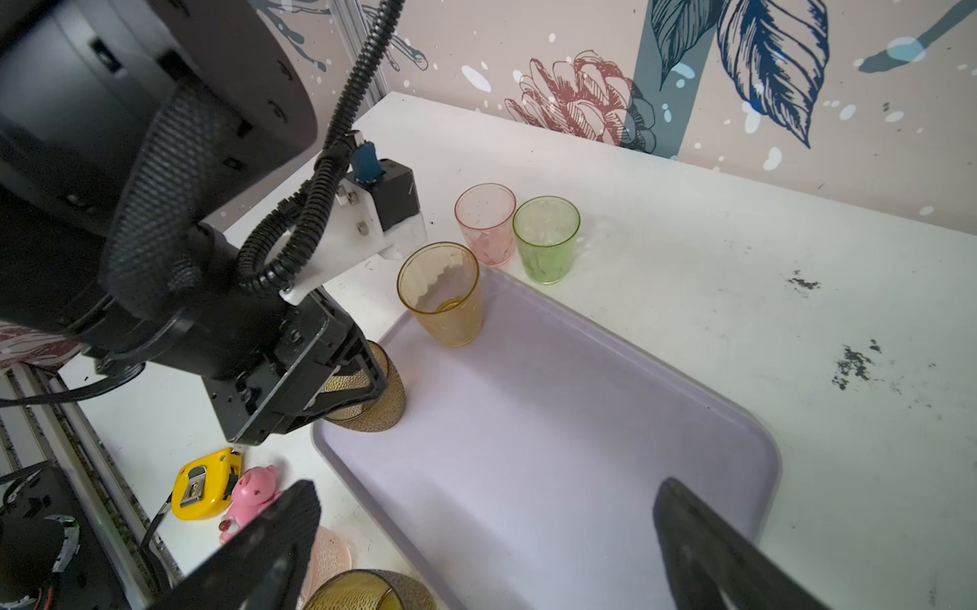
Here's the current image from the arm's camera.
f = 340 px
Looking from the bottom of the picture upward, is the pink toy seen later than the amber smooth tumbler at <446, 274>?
No.
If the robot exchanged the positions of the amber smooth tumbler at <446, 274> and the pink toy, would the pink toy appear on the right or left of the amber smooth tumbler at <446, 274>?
Right.
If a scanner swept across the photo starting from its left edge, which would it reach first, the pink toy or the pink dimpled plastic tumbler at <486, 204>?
The pink toy.
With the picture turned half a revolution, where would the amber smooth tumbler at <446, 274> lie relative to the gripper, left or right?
Right.
